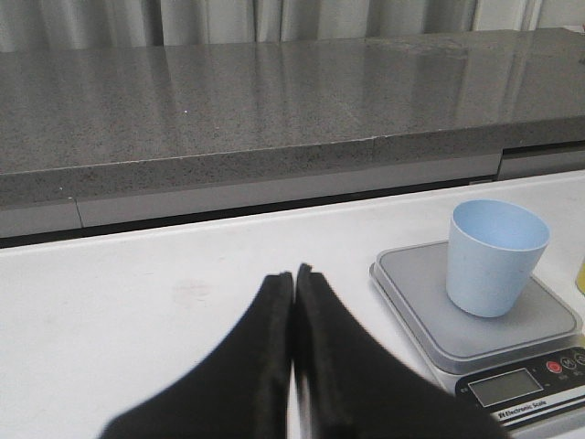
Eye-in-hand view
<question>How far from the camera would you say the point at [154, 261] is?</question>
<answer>about 513 mm</answer>
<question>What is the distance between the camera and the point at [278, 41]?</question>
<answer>about 1108 mm</answer>
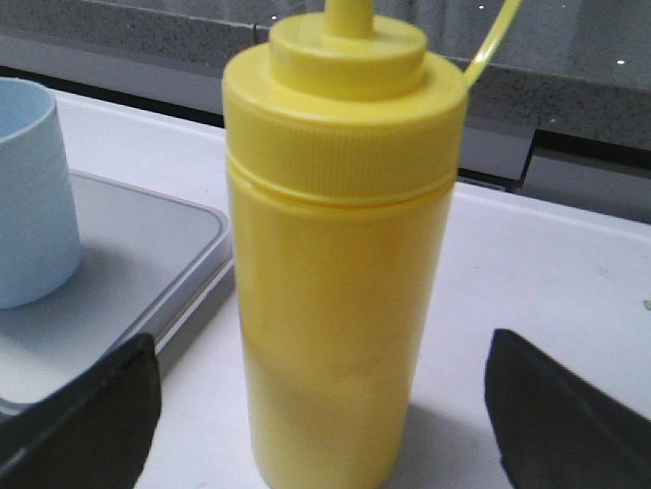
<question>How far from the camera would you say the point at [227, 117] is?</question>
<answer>about 120 mm</answer>
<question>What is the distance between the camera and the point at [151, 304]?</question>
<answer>about 235 mm</answer>
